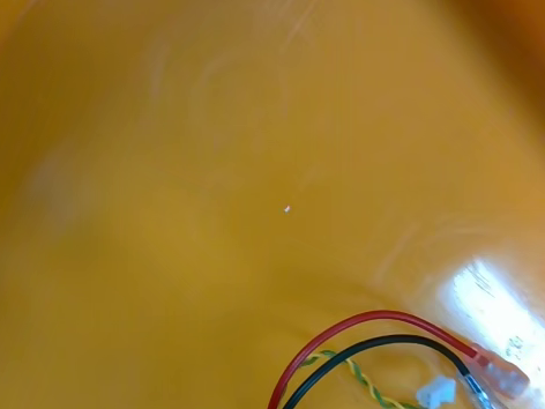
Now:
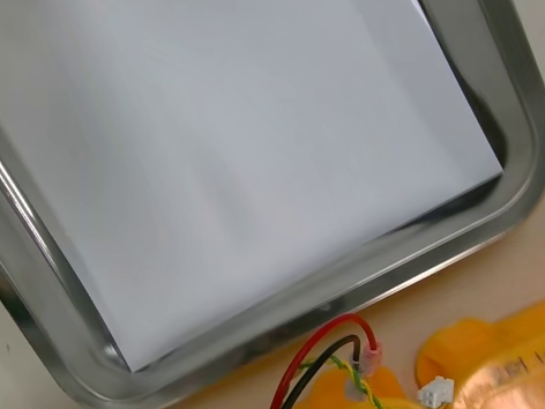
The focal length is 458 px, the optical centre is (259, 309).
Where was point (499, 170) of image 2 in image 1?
out of view
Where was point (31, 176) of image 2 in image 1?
out of view
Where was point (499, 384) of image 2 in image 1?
out of view
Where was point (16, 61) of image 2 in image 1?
out of view
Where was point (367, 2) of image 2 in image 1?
out of view
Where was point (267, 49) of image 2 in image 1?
out of view
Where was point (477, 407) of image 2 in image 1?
out of view
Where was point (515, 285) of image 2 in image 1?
out of view
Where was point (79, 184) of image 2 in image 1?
out of view
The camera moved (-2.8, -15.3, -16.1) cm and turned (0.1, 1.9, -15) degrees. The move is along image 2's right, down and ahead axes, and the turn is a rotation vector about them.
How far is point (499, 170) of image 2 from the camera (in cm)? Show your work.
Match in image 1: out of view, so can't triangulate
Estimated depth ≈ 20.9 cm
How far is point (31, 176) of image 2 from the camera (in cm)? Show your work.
Match in image 1: out of view, so can't triangulate
Estimated depth ≈ 23.3 cm
